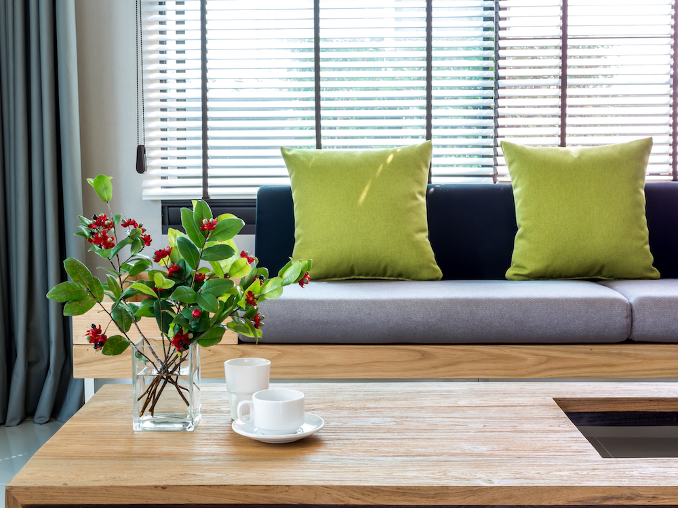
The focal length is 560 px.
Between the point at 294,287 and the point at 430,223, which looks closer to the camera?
the point at 294,287

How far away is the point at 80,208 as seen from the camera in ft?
8.29

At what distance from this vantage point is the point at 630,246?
224 centimetres

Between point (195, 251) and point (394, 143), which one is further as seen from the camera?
point (394, 143)

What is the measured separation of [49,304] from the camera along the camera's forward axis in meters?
2.48

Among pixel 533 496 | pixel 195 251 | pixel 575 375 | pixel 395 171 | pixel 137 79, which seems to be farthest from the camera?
pixel 137 79

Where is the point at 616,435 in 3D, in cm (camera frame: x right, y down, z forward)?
(75, 49, 150)

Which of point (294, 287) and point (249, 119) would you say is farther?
point (249, 119)

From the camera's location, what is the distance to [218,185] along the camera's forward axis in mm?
2887

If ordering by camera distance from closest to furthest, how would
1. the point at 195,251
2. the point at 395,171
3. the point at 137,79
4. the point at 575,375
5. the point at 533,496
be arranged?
the point at 533,496 < the point at 195,251 < the point at 575,375 < the point at 395,171 < the point at 137,79

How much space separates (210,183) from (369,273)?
1.11 meters

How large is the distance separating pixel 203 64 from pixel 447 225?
148 centimetres

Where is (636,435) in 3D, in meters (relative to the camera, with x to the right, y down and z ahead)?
(0.63, 0.38, 1.17)

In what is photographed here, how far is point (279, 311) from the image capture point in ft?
6.17

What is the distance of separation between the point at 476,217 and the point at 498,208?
110 mm

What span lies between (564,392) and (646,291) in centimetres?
104

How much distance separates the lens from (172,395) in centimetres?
92

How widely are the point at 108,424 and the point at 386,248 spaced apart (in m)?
1.44

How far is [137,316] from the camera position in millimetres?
883

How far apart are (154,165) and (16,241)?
0.74 meters

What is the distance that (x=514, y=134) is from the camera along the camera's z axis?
112 inches

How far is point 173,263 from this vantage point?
898mm

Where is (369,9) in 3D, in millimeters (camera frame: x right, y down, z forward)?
(154, -1248, 2830)
